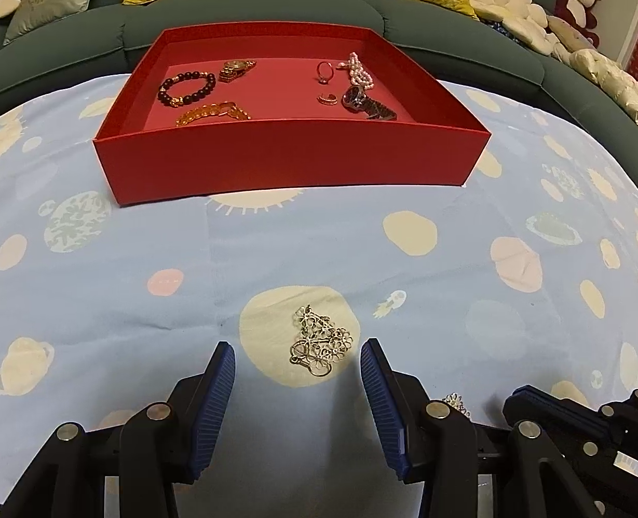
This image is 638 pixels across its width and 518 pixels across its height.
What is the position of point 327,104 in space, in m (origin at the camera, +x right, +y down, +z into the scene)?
(0.009, -0.138, 0.265)

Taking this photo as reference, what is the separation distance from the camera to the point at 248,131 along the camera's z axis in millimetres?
151

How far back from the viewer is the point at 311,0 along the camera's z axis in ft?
2.23

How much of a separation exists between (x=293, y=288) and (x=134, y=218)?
103mm

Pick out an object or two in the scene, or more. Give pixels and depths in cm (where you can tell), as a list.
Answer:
- gold flower-pattern earring (321, 342): 13.9 cm
- dark bead bracelet (187, 89)
- green sofa (245, 9): 62.5 cm
- red tray (292, 165): 17.7 cm
- pearl bracelet (360, 69)
- amber bracelet (214, 113)

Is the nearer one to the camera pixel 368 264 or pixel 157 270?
pixel 157 270

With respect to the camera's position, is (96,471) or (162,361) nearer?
(96,471)

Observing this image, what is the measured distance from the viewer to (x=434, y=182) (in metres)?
0.21

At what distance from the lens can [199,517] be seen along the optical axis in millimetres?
87

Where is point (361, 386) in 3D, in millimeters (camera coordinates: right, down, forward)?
(19, 54, 130)

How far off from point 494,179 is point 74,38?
1009mm

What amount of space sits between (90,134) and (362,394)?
0.925 ft

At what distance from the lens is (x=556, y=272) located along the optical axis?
0.19 metres

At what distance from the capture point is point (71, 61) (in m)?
0.54

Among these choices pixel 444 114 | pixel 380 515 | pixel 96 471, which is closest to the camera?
pixel 96 471

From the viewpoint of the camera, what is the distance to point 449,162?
0.651ft

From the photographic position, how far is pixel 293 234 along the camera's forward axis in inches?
6.77

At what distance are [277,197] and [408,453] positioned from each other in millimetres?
153
